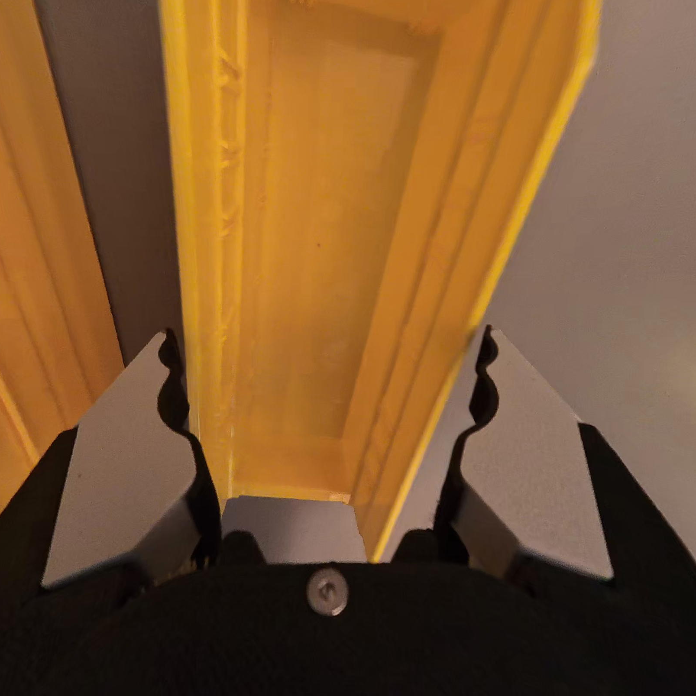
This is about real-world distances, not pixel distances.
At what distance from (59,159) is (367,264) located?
6.57 inches

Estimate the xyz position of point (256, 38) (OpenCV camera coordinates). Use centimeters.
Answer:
(-3.6, -12.0, 13.4)

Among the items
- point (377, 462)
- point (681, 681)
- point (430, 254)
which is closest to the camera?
point (681, 681)

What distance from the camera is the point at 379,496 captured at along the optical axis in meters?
0.199

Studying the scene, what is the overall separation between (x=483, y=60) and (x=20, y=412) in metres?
0.229

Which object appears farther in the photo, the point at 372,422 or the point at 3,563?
the point at 372,422

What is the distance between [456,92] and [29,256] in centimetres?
19.5

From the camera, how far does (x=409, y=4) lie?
144mm

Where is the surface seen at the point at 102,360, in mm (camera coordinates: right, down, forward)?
(-154, 8, 211)

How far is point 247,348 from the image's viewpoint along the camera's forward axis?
0.205m

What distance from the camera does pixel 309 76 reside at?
0.169 metres

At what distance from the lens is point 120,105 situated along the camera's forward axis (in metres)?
0.167

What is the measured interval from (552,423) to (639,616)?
1.55 inches

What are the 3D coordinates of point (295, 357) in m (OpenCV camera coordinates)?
(-0.039, 0.007, 0.249)

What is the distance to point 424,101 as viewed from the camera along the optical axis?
0.178m

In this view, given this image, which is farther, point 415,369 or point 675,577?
point 415,369

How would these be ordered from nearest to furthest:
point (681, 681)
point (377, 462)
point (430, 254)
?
point (681, 681)
point (430, 254)
point (377, 462)

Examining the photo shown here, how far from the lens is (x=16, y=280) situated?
137 mm

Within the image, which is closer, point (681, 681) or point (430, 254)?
point (681, 681)

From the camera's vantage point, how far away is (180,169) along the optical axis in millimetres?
96

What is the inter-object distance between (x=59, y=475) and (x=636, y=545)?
0.109 m

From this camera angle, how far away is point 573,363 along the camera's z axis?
273 millimetres

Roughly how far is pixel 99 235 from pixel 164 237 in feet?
0.120
